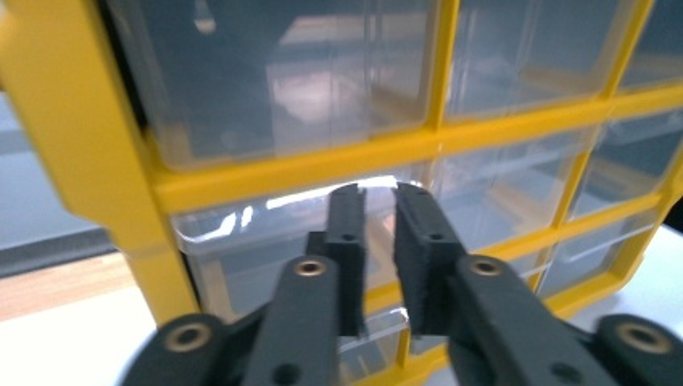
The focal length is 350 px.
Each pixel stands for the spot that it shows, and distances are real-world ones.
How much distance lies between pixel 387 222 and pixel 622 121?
16.2 centimetres

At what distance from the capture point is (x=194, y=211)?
130 millimetres

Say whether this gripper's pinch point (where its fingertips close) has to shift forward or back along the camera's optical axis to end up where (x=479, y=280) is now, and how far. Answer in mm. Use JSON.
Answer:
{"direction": "back", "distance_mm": 45}

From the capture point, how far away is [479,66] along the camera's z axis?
0.159m

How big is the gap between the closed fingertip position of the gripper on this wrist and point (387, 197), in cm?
5.7

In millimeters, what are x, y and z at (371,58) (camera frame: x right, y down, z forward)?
(12, -53, 138)

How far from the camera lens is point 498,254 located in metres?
0.231

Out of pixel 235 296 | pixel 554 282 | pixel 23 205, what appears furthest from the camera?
pixel 23 205

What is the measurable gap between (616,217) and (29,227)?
5.252ft

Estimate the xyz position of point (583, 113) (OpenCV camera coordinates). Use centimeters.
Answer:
(13.6, -4.5, 19.5)

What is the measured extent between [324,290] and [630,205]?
32.1 cm

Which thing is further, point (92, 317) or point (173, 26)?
point (92, 317)

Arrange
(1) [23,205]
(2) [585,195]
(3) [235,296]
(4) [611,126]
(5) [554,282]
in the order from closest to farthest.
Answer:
1. (3) [235,296]
2. (4) [611,126]
3. (2) [585,195]
4. (5) [554,282]
5. (1) [23,205]

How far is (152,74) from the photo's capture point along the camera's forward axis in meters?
0.111

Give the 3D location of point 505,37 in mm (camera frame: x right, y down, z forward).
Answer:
(74, -71, 157)

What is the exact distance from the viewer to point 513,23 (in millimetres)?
155

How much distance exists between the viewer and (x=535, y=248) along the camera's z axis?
0.809 ft

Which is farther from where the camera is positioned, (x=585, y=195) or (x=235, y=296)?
(x=585, y=195)

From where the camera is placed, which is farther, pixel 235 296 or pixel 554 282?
pixel 554 282

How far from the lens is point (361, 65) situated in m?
0.138

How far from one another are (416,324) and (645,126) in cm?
23.0

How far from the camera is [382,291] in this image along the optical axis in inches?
7.99

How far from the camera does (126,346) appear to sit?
30.5 cm

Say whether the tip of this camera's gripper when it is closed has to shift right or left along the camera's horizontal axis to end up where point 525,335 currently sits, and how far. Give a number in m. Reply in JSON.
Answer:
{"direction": "right", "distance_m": 0.019}

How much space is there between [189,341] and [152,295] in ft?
0.310

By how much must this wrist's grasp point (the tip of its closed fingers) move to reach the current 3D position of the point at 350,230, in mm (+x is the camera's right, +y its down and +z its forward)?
(-8, 2, -26)

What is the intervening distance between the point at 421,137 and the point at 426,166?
0.016 m
